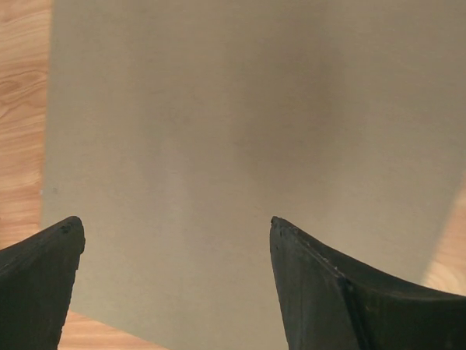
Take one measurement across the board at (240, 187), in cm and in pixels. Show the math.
Physical span ≈ 31.5 cm
Endpoints: (42, 187), (459, 187)
Apparent span = 459 - 42 = 417 px
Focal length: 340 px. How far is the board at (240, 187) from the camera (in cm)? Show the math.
Distance from the camera = focal length * physical span / apparent span = 340 * 31.5 / 417 = 25.7 cm
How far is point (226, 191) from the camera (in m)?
0.250
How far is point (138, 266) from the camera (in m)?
0.287
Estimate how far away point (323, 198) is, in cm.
22.9
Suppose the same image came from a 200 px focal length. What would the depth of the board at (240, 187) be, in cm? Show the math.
Distance from the camera = focal length * physical span / apparent span = 200 * 31.5 / 417 = 15.1 cm
